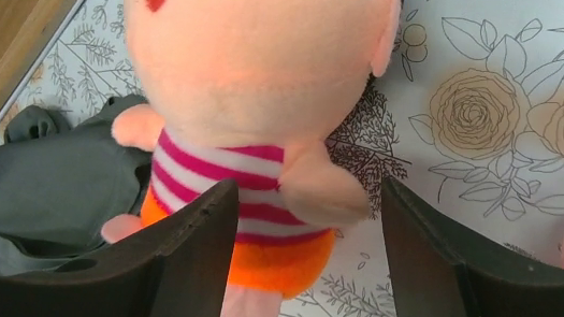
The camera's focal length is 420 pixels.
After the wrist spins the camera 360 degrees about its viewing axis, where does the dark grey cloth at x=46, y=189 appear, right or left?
Left.

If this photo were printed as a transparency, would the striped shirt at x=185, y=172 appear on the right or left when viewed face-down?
Right.

